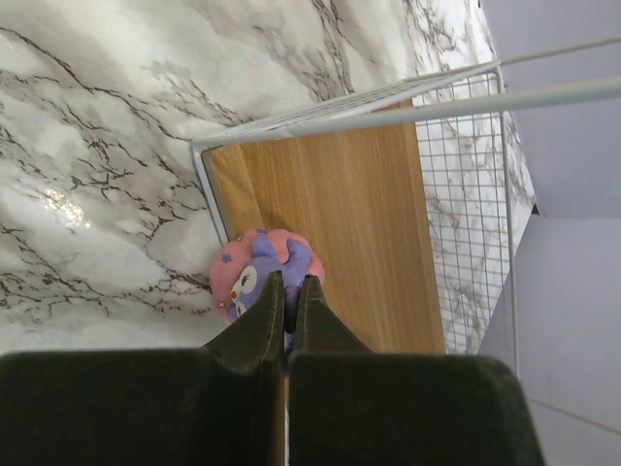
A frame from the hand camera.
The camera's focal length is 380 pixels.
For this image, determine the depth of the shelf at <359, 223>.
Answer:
The shelf at <359, 223> appears at a camera distance of 27.9 cm.
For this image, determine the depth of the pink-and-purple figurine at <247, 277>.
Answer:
The pink-and-purple figurine at <247, 277> appears at a camera distance of 17.2 cm.
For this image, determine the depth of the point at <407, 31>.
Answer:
The point at <407, 31> appears at a camera distance of 31.3 cm.
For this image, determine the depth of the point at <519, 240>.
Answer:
The point at <519, 240> appears at a camera distance of 55.2 cm.
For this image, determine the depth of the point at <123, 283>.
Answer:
The point at <123, 283> appears at a camera distance of 18.4 cm.
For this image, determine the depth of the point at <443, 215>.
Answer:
The point at <443, 215> appears at a camera distance of 38.9 cm.
